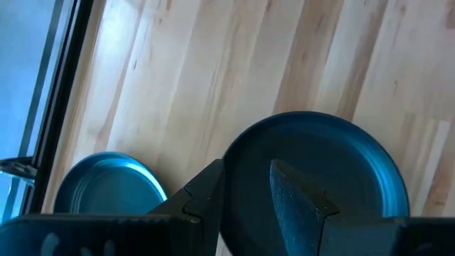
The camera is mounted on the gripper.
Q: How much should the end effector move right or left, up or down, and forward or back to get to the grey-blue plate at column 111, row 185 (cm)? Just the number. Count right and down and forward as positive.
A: (-18.0, 13.3, 18.5)
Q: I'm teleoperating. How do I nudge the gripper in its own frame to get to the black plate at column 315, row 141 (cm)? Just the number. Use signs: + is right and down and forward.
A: (8.7, 4.5, 14.3)
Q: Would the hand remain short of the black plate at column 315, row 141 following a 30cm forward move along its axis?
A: no
